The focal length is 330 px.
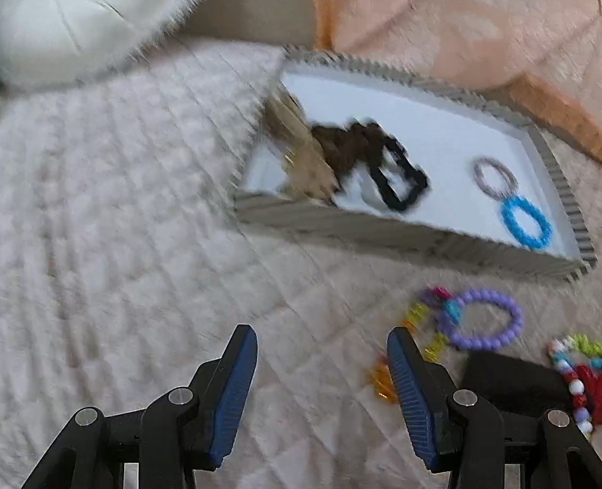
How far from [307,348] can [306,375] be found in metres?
0.017

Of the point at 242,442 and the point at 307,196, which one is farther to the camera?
the point at 307,196

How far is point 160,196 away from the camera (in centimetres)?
24.0

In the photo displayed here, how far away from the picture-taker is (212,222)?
231 millimetres

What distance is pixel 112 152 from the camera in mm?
260

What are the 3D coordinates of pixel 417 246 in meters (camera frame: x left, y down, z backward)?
(-0.083, 0.001, -0.226)

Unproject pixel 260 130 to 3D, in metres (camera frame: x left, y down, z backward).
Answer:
(0.033, -0.091, -0.251)

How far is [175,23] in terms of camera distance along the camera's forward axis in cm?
31.1

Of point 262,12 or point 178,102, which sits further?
point 262,12

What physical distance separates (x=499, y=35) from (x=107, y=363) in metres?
0.530

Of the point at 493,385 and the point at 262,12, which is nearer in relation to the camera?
the point at 493,385

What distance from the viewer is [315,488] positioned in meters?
0.141

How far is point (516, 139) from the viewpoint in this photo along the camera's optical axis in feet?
1.165

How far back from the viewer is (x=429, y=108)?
0.349 metres

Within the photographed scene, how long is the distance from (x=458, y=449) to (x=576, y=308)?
0.920 feet

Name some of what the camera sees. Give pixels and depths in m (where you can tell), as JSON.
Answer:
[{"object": "purple bracelet", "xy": [480, 319]}, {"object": "blue bracelet", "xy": [526, 223]}, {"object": "tray", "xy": [378, 228], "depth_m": 0.214}, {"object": "grey bracelet", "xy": [496, 177]}, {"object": "orange bracelet", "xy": [384, 381]}]

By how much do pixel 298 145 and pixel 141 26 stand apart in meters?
0.269

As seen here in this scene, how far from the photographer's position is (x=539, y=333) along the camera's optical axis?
210 millimetres
